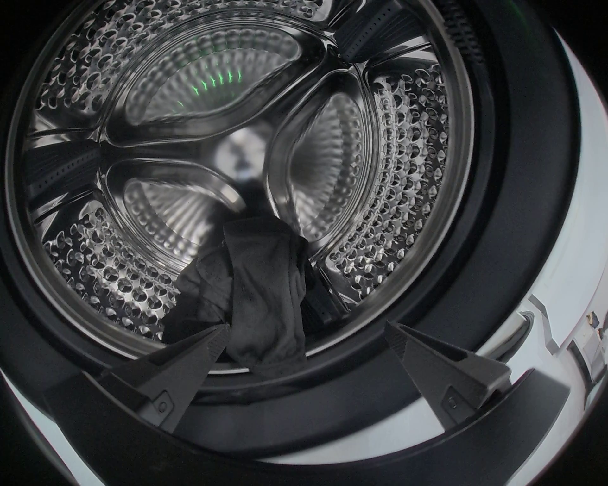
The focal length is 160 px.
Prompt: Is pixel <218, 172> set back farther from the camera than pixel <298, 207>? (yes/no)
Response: No.

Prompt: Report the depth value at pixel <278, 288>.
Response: Its depth is about 5.1 in.

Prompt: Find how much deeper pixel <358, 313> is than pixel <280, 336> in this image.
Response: Pixel <358, 313> is 1.2 in farther back.

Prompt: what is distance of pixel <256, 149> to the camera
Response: The depth is 8.5 in.

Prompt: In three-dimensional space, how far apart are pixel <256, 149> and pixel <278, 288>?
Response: ~7.8 in

